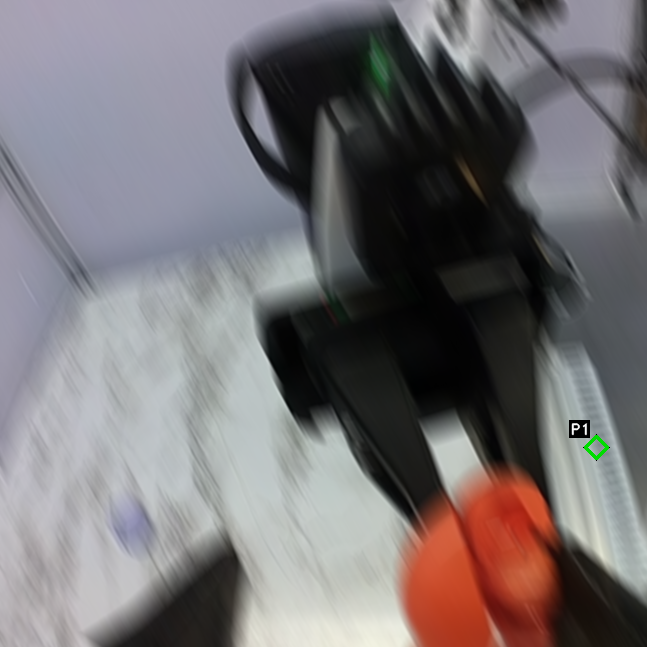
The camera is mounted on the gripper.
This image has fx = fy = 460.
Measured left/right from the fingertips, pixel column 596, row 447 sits 20.5 cm right.
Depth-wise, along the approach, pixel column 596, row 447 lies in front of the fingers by 26.5 cm.
